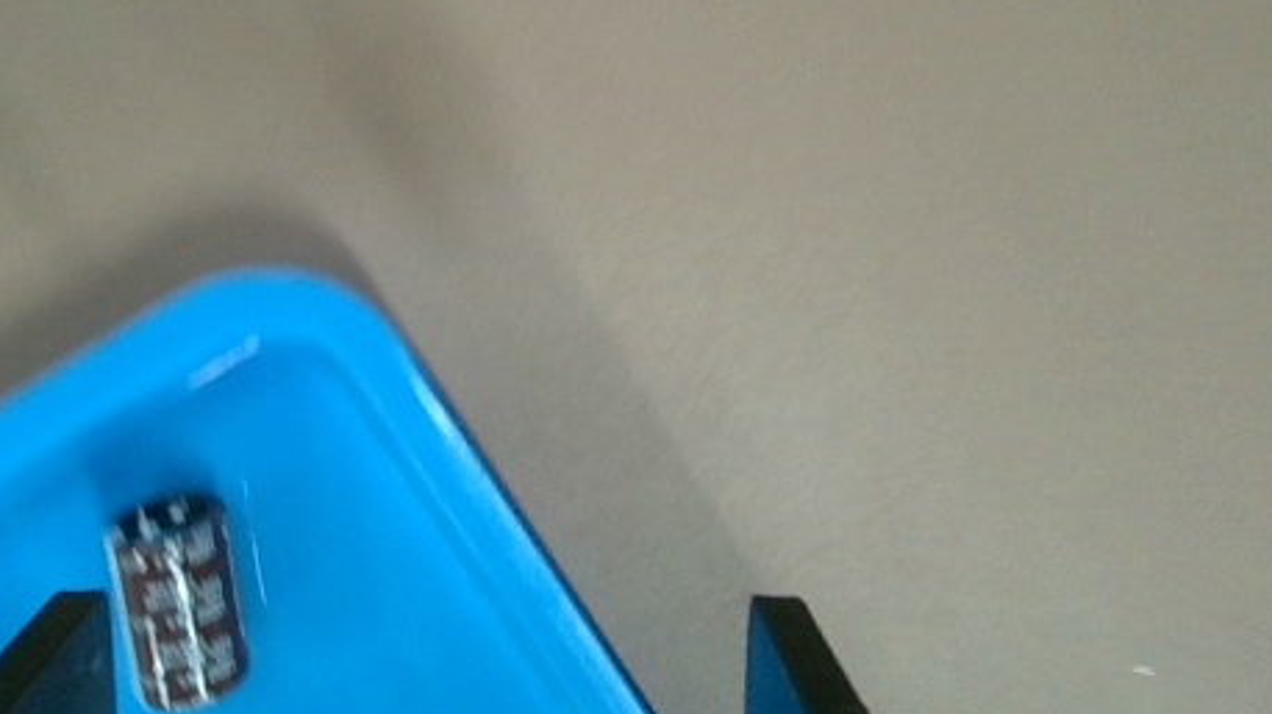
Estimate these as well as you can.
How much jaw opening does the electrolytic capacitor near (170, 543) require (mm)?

Approximately 26 mm.

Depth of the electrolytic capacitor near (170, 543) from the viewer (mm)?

It's 254 mm away.

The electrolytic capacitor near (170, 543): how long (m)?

I'd say 0.050 m.

